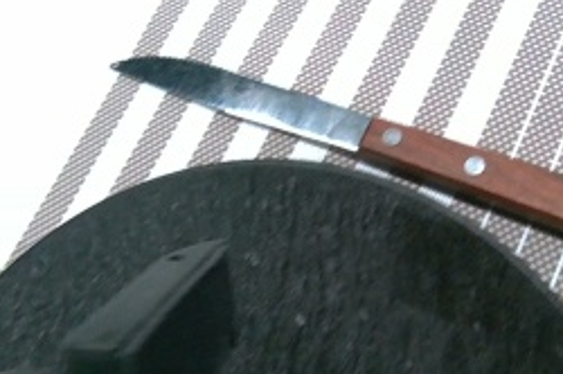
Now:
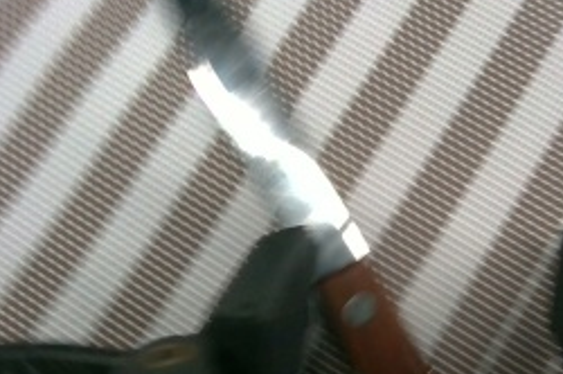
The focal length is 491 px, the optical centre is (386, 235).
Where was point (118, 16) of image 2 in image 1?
[231, 2]
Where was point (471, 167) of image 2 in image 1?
[473, 51]
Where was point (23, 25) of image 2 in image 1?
[173, 18]
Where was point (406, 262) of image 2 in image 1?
[438, 115]
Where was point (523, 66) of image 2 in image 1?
out of view
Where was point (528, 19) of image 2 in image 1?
out of view
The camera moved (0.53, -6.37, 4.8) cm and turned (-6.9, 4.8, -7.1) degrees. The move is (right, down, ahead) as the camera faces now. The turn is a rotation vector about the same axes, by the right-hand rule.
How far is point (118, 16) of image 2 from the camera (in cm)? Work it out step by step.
Same point in image 1: (231, 2)
Lens distortion: small
Corrected for the turn = (231, 2) rotated by (6.9, -4.8, 7.1) degrees = (209, -106)
Shift in y = -106 - 16 = -122 px
Pixels from centre = -106 - 235 = -341 px
Depth = (focal length * move down - pixels from centre * move ahead) / shift = (491 * (-6.37) - (-341) * 4.8) / (-122) = (-3127.67 - (-1636.8)) / (-122) = -1490.87 / (-122) = 12.2 cm
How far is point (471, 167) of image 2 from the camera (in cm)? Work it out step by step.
Same point in image 1: (473, 51)
Lens distortion: small
Corrected for the turn = (473, 51) rotated by (6.9, -4.8, 7.1) degrees = (461, -6)
Shift in y = -6 - 167 = -173 px
Pixels from centre = -6 - 235 = -241 px
Depth = (focal length * move down - pixels from centre * move ahead) / shift = (491 * (-6.37) - (-241) * 4.8) / (-173) = (-3127.67 - (-1156.8)) / (-173) = -1970.87 / (-173) = 11.4 cm
